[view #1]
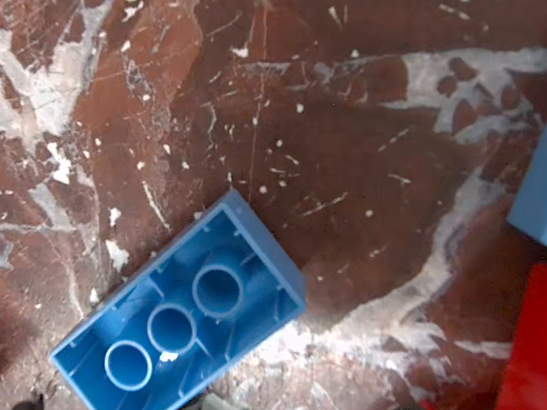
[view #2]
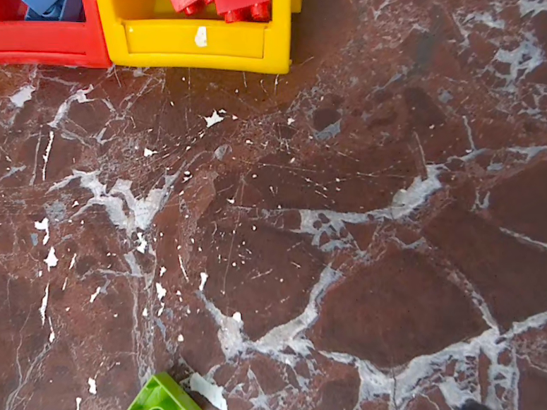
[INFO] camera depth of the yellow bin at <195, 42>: 0.286 metres
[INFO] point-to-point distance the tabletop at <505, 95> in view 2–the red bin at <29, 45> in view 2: 0.309 metres
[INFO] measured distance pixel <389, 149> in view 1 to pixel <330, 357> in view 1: 0.060 metres
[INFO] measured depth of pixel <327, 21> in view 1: 0.128 metres
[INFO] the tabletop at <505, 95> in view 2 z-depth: 0.296 metres
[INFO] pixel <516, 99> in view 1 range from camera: 0.131 metres
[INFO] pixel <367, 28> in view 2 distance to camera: 0.315 metres
